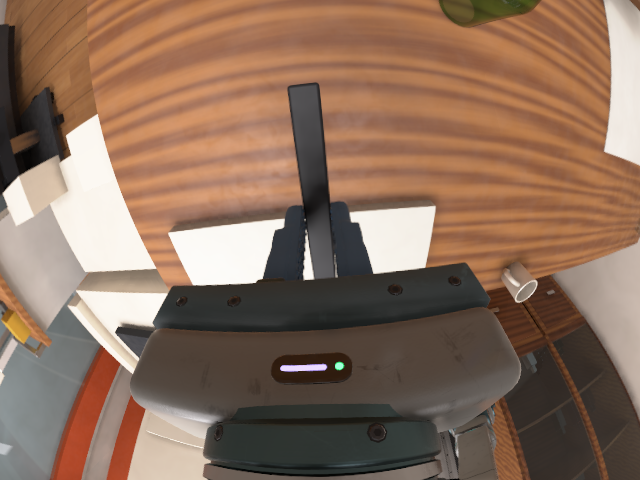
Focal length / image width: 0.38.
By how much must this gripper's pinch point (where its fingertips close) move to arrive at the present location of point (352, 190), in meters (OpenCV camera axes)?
(0.051, -0.059, 0.199)

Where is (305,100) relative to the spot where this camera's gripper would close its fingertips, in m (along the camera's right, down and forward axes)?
(-0.007, -0.061, -0.044)

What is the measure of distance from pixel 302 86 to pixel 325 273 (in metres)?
0.133

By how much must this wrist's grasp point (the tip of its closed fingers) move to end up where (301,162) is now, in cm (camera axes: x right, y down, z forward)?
(-1.0, -3.0, -2.3)

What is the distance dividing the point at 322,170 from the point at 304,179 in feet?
0.041

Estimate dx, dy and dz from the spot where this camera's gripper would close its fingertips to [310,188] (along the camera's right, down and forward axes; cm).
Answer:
(-0.5, -1.6, -1.4)

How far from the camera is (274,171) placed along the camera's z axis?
1.126 feet

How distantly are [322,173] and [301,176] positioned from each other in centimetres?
1.3

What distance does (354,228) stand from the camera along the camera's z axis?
126mm

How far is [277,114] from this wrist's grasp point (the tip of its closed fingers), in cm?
21.2

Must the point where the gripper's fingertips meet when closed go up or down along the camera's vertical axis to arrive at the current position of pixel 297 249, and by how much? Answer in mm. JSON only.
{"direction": "down", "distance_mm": 20}

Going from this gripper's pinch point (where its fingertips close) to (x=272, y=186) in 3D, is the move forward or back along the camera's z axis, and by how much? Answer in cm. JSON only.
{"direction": "forward", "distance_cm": 19.3}

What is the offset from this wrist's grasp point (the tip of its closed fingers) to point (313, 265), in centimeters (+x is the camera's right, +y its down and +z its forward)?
(-0.4, 3.5, 2.1)

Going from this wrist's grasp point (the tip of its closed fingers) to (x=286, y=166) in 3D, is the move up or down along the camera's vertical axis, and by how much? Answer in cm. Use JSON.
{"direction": "up", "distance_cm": 9.0}

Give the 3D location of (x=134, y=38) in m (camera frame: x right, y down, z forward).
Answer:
(-0.283, -0.308, 0.201)

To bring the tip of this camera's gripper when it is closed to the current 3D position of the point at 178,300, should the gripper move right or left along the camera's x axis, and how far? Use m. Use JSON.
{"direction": "left", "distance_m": 0.048}

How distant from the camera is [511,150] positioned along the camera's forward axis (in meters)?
0.314

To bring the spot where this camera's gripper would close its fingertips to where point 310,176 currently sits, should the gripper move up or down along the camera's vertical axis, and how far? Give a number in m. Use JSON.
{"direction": "up", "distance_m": 0.023}

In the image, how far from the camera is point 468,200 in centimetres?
37.1

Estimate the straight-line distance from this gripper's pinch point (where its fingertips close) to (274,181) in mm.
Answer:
213
